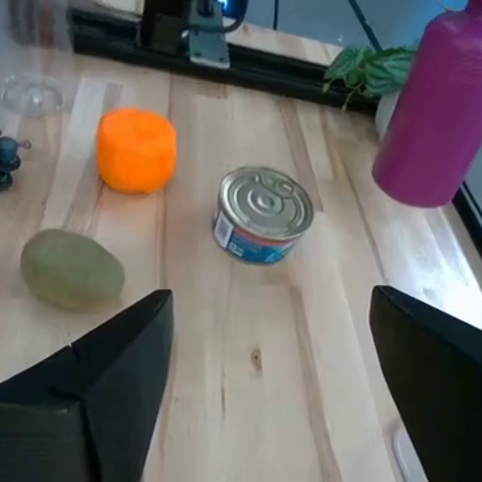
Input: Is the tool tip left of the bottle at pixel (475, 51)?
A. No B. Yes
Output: B
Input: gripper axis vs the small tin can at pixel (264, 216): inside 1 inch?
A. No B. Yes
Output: A
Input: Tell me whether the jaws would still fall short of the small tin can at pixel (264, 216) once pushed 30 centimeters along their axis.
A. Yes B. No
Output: B
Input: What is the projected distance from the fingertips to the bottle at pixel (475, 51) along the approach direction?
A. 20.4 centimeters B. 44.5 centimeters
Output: A
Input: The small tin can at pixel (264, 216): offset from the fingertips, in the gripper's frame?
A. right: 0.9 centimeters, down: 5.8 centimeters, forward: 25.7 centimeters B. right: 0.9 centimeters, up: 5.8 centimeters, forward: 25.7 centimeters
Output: A
